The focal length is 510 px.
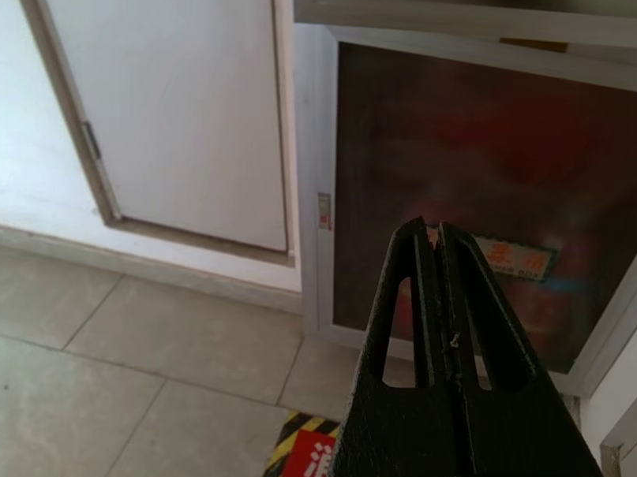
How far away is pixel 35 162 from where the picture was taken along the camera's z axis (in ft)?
4.733

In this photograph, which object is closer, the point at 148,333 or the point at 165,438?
the point at 165,438

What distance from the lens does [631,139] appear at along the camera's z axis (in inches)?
27.78

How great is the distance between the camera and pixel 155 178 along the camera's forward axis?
139.0cm

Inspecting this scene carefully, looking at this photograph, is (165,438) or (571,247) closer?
(571,247)

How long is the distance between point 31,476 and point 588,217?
1.272 metres

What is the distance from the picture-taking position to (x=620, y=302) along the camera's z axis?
2.920ft

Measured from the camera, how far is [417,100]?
78.3cm

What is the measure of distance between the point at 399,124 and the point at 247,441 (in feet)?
2.751

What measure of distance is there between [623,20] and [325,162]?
50.7cm

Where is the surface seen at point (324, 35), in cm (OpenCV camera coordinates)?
(1.2, -29.8, 76.3)

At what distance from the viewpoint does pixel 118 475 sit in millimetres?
1185

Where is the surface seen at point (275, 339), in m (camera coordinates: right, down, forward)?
(-0.113, 0.280, 1.445)

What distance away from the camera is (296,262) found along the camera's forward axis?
1404 millimetres

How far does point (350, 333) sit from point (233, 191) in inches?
18.27

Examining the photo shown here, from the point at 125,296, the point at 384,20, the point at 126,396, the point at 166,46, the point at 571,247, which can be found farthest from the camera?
the point at 125,296

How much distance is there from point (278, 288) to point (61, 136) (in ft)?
2.145

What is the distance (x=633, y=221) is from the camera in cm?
79.0

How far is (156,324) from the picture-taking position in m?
1.496

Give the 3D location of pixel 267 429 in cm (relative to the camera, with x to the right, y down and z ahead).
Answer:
(-12.0, 46.2, 125.3)

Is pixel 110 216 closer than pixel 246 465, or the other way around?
pixel 246 465

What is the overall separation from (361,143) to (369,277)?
32.3 cm

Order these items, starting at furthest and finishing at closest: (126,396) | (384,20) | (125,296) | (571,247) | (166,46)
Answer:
1. (125,296)
2. (126,396)
3. (166,46)
4. (571,247)
5. (384,20)
